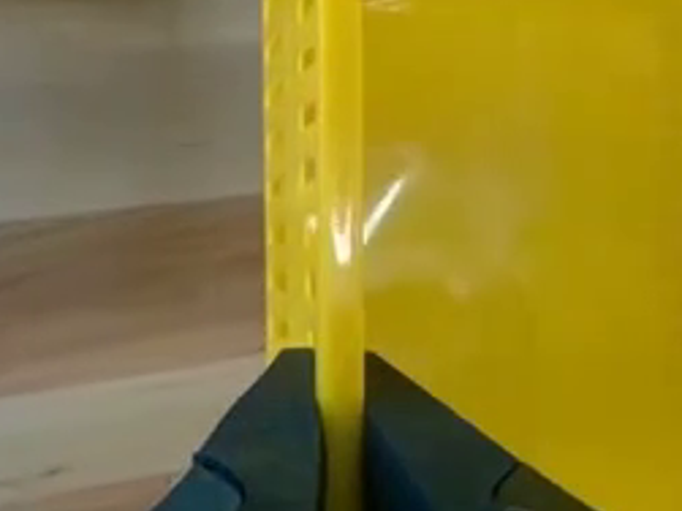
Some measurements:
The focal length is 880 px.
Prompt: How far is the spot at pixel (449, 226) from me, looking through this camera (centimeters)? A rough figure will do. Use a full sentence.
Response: The spot at pixel (449, 226) has a depth from the camera of 18 centimeters.

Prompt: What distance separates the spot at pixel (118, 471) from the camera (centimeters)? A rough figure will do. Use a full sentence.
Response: From where the picture was taken, the spot at pixel (118, 471) is about 22 centimeters away.

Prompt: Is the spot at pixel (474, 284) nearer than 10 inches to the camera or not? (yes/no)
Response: yes

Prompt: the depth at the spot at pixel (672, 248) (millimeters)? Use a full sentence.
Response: The spot at pixel (672, 248) has a depth from the camera of 202 millimeters.

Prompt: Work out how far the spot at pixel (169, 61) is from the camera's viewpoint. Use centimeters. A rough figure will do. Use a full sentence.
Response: The spot at pixel (169, 61) has a depth from the camera of 24 centimeters.

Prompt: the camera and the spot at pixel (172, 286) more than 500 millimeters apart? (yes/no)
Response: no

